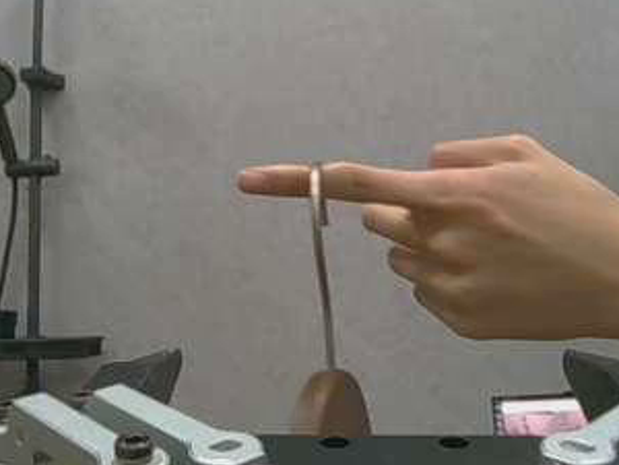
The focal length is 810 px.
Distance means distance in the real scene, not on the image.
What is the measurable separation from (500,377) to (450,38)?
2.304ft

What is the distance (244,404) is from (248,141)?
0.537 m

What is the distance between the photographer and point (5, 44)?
69.24 inches

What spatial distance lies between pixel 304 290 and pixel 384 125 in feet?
1.244

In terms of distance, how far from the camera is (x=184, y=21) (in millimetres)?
1730

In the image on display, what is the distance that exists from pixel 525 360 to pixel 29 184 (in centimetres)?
106.7

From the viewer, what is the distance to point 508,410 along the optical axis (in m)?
1.425

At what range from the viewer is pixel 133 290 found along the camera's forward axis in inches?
66.98

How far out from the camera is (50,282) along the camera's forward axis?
1.719 m

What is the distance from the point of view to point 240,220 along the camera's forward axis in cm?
169.0

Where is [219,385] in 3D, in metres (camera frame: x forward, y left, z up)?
(1.672, 0.181, -0.308)

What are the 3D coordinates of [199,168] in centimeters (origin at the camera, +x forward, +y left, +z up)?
(170.5, 23.1, 13.6)

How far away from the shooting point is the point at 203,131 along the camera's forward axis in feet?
5.609

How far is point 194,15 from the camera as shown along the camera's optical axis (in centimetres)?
172.8

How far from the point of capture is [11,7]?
1770 millimetres

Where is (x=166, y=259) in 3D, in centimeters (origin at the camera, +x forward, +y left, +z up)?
(169.9, 29.7, -5.4)

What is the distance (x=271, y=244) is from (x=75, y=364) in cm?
46.7

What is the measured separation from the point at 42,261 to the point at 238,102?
53.1cm
